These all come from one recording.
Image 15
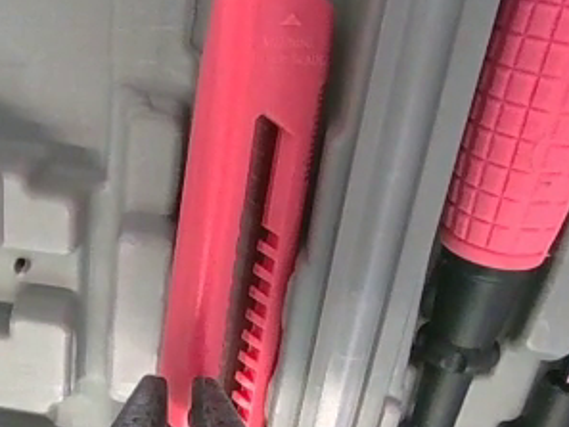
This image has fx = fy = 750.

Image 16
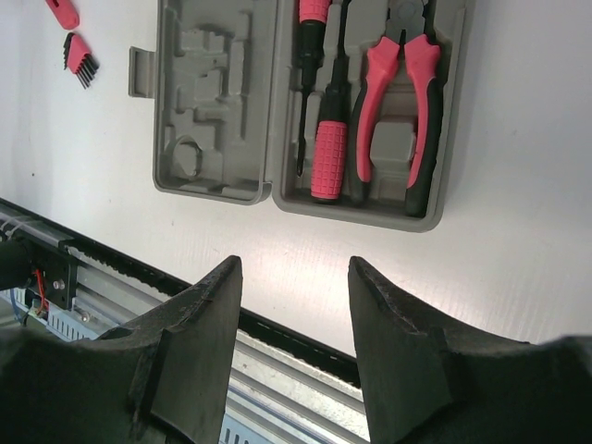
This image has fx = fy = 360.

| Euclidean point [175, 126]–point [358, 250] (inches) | 8 |
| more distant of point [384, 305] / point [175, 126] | point [175, 126] |
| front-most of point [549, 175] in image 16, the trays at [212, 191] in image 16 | point [549, 175] in image 16 |
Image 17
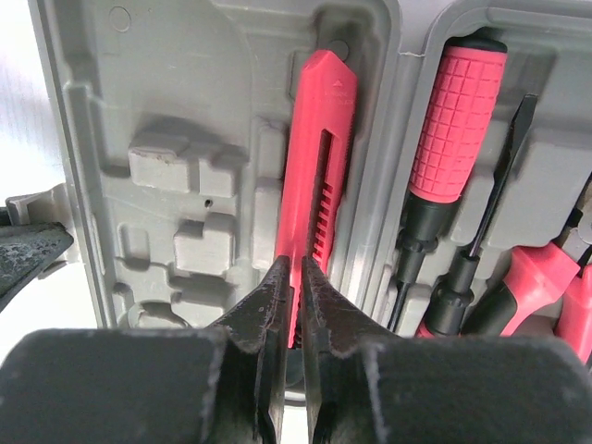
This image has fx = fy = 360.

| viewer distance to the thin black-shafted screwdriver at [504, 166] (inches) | 5 |
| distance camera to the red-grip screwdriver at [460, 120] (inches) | 5 |
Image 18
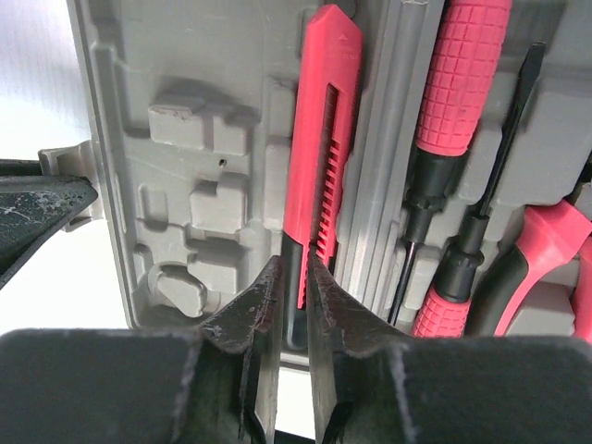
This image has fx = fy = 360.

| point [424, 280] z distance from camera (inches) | 7 |
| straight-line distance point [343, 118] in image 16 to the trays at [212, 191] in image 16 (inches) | 5 |
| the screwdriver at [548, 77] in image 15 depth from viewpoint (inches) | 5 |
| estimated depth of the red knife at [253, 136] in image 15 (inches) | 5 |
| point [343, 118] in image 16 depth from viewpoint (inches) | 10 |
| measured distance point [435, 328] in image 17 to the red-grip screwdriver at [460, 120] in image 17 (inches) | 4 |
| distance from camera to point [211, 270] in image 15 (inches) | 6 |
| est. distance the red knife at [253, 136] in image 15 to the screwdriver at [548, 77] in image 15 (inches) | 2 |
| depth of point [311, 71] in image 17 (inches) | 5 |
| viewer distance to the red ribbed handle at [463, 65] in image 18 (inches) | 5 |
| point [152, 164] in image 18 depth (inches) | 7 |
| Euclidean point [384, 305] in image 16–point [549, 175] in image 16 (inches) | 7 |
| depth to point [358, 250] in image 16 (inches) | 11 |
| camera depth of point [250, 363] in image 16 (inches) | 13 |
